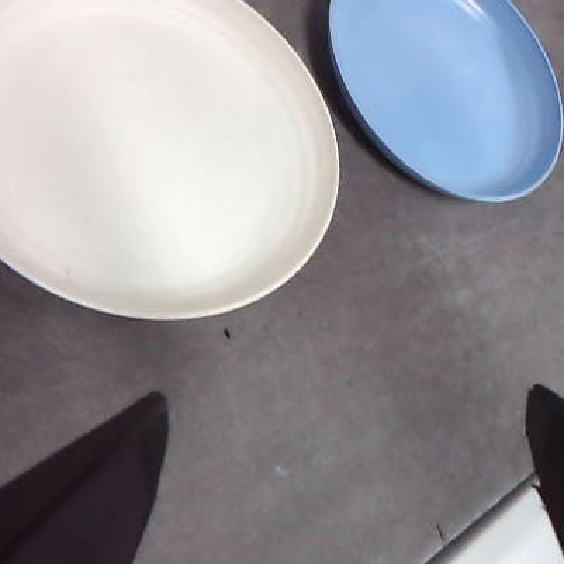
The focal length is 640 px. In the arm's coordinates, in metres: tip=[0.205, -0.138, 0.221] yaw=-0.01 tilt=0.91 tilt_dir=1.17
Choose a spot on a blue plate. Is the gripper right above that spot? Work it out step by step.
Blue plate: at (447, 63)
Spot straight below the gripper: (154, 503)
Gap right in the picture ≈ 0.170 m
Gap up in the picture ≈ 0.311 m
Picture right, in the arm's axes = (cos(yaw), sin(yaw)) = (cos(-0.01), sin(-0.01)) = (1.000, -0.010)
Picture up, in the arm's axes = (-sin(yaw), cos(yaw)) = (0.010, 1.000)
Move = gap right × picture right + gap up × picture up = 0.170 × (1.000, -0.010) + 0.311 × (0.010, 1.000) = (0.173, 0.309) m
Target = tip + move = (0.205, -0.138) + (0.173, 0.309) = (0.378, 0.171) m
Distance to move = √(0.173² + 0.309²) = 0.354 m
Lined up (within 0.02 m)? 0.354 ≥ 0.02, so no
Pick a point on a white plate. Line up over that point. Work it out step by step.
White plate: at (125, 127)
Spot straight below the gripper: (154, 503)
Gap right in the picture ≈ -0.042 m
Gap up in the picture ≈ 0.181 m
Picture right, in the arm's axes = (cos(yaw), sin(yaw)) = (cos(-0.01), sin(-0.01)) = (1.000, -0.010)
Picture up, in the arm's axes = (-sin(yaw), cos(yaw)) = (0.010, 1.000)
Move = gap right × picture right + gap up × picture up = -0.042 × (1.000, -0.010) + 0.181 × (0.010, 1.000) = (-0.040, 0.181) m
Target = tip + move = (0.205, -0.138) + (-0.040, 0.181) = (0.165, 0.043) m
Distance to move = √((-0.040)² + 0.181²) = 0.185 m
Lined up before the move (within 0.02 m)? 0.185 ≥ 0.02, so no
